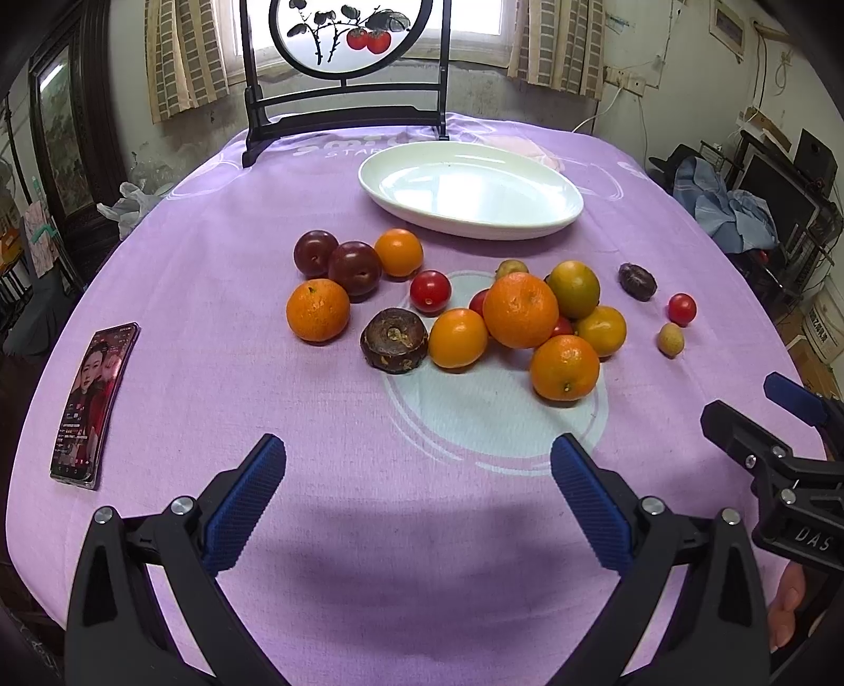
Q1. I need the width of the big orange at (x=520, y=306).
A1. I'd put it at 4.3 cm.

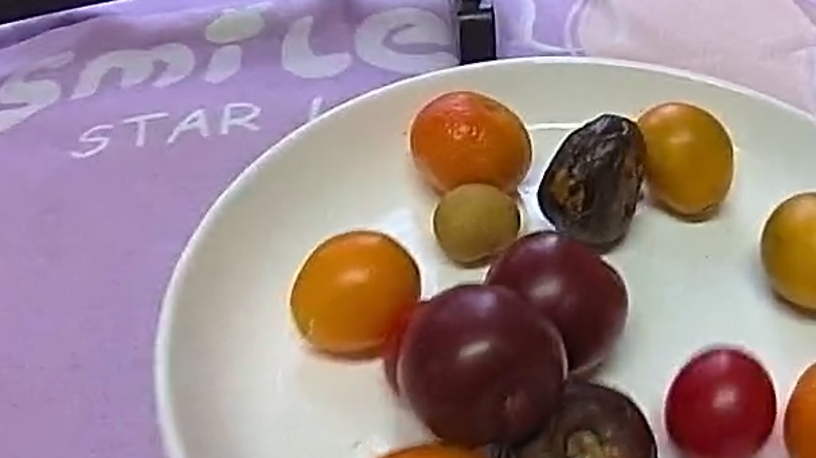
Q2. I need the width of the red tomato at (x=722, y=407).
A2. I'd put it at 3.0 cm.

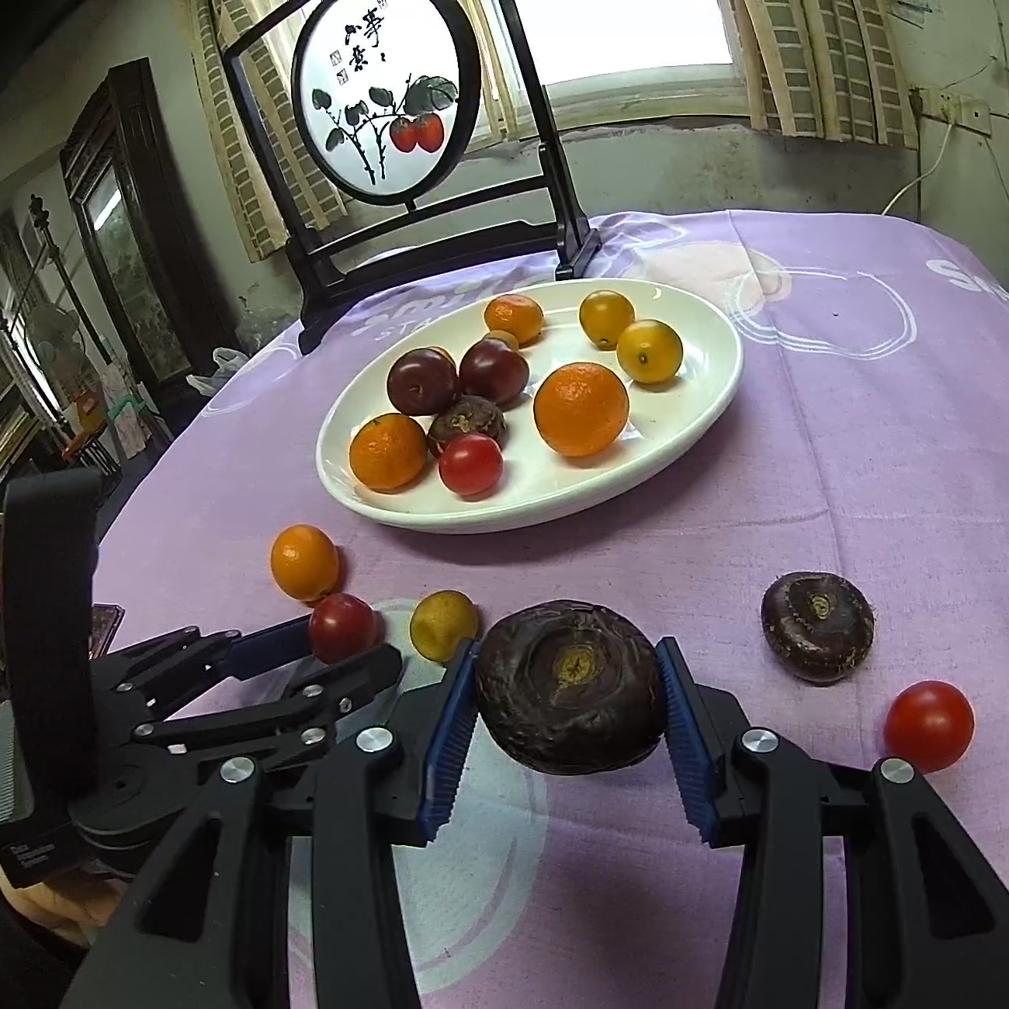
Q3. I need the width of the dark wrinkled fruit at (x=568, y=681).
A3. I'd put it at 4.2 cm.

